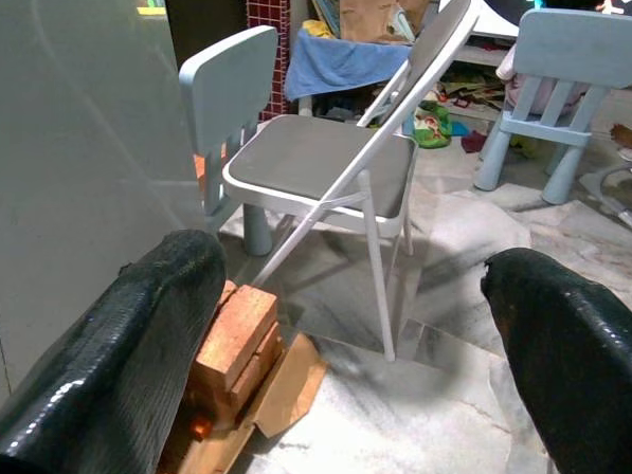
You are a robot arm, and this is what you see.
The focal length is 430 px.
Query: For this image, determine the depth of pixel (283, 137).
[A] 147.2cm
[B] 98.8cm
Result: [B] 98.8cm
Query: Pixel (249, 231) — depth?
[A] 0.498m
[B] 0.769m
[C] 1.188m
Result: [C] 1.188m
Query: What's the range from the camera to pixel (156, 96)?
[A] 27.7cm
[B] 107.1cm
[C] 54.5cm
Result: [C] 54.5cm
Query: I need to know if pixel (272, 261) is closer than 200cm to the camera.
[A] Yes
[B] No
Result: [A] Yes
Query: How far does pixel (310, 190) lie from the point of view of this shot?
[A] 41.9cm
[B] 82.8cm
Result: [B] 82.8cm
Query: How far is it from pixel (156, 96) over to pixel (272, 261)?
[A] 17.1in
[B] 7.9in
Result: [A] 17.1in
